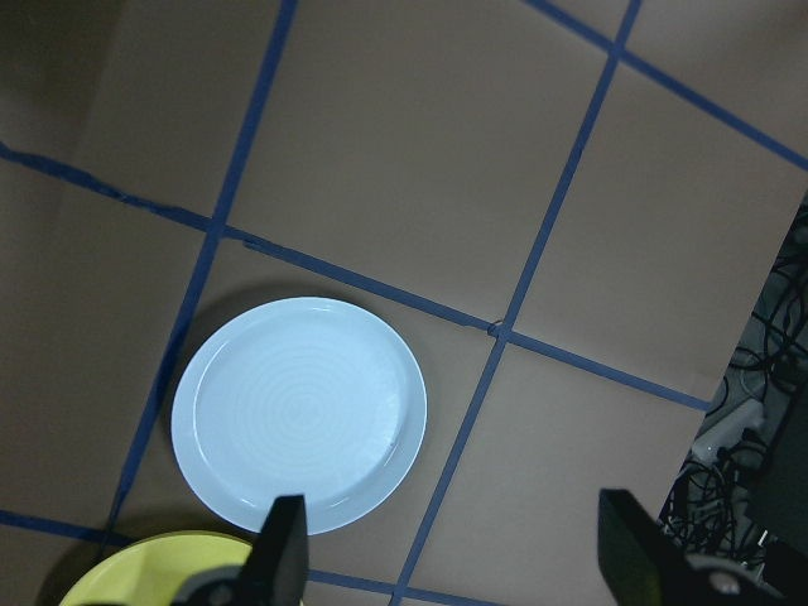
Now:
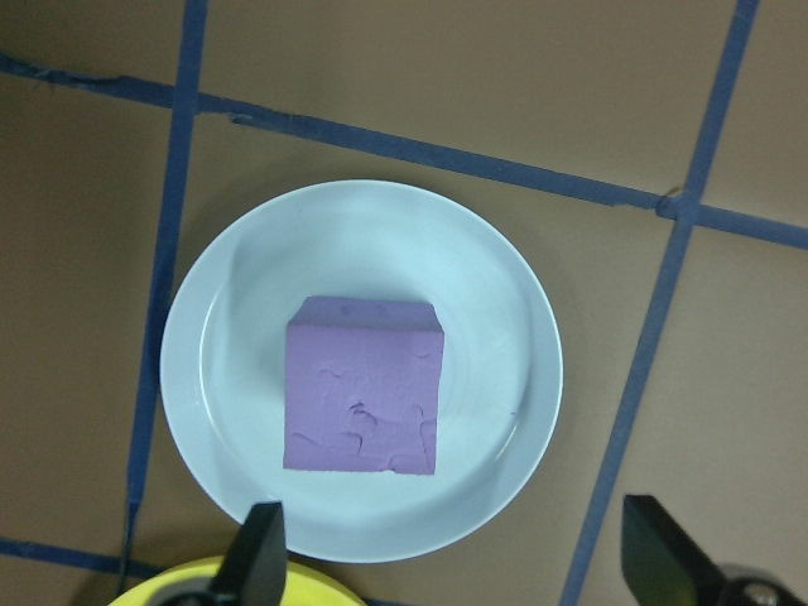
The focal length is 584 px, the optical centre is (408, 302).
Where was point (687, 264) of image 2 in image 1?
[501, 363]
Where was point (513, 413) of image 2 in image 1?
[391, 444]
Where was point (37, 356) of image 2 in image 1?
[72, 383]
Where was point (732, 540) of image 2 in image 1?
[509, 531]
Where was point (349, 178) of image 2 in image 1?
[312, 291]
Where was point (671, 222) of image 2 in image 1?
[494, 339]
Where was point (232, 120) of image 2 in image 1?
[245, 245]
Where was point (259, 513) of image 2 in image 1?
on the gripper
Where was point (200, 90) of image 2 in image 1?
[227, 223]
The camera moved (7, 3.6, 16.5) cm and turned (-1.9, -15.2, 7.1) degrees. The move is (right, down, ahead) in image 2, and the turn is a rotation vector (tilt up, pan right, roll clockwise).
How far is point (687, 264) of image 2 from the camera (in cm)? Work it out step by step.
Match in image 1: (501, 363)
Lens distortion: small
Corrected for the turn = (501, 363) rotated by (1.9, 15.2, -7.1) degrees = (677, 325)
Parallax in y = 325 − 264 = 61 px
Pixels from centre = 325 − 302 = 23 px
Depth = (focal length × move down − pixels from centre × move ahead) / parallax = (584 × 3.6 − 23 × 16.5) / 61 = (2102.4 − 379.5) / 61 = 1722.9 / 61 = 28.2 cm
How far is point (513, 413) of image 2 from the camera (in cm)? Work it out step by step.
Match in image 1: (391, 444)
Lens distortion: small
Corrected for the turn = (391, 444) rotated by (1.9, 15.2, -7.1) degrees = (565, 419)
Parallax in x = 565 − 513 = 52 px
Pixels from centre = 565 − 408 = 157 px
Depth = (focal length × move right − pixels from centre × move ahead) / parallax = (584 × 7 − 157 × 16.5) / 52 = (4088 − 2590.5) / 52 = 1497.5 / 52 = 28.8 cm
